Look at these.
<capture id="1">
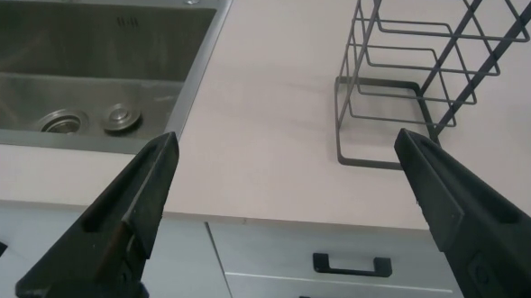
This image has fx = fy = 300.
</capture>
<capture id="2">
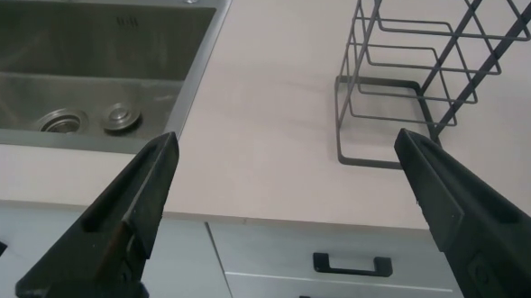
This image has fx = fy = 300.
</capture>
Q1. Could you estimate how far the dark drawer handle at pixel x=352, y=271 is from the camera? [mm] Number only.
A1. 377

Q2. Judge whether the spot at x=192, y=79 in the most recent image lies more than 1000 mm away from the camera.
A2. no

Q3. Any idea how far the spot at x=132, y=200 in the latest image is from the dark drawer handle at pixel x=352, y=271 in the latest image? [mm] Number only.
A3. 356

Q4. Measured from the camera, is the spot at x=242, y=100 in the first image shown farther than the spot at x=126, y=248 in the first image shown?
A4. yes

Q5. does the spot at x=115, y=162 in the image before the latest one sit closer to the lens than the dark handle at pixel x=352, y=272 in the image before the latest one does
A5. yes

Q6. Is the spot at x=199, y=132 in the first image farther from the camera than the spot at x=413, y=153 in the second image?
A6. yes

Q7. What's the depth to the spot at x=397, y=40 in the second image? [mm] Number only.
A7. 534

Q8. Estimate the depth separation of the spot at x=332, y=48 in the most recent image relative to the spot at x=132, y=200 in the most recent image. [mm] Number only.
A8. 410

